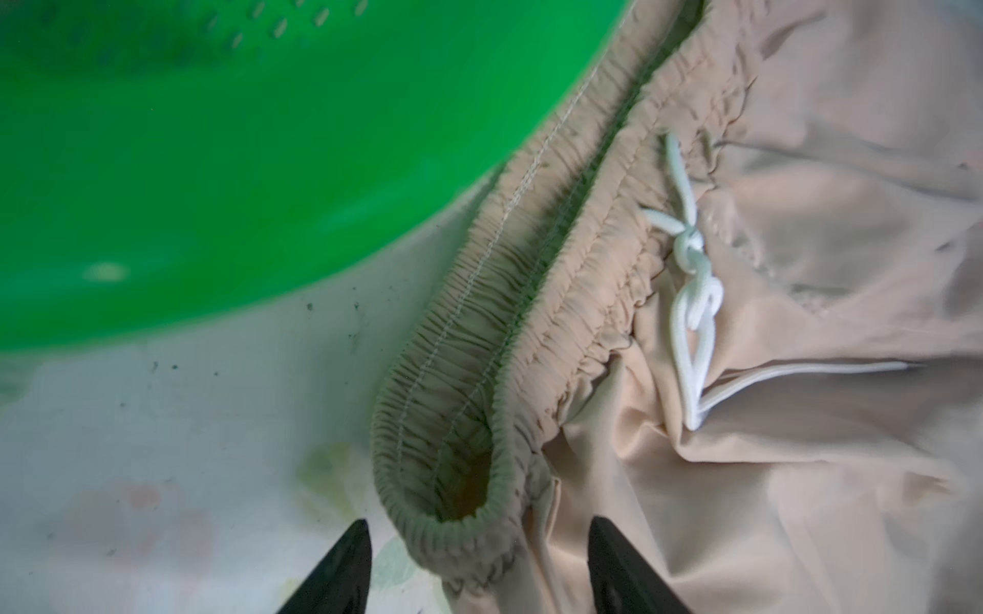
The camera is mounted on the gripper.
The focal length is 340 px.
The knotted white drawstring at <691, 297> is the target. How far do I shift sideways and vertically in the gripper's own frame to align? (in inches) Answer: Aligning the claw with the knotted white drawstring at <691, 297> in the tool frame takes 3.3 in to the right and 1.5 in up.
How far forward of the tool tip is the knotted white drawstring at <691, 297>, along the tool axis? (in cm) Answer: The knotted white drawstring at <691, 297> is 6.4 cm ahead.
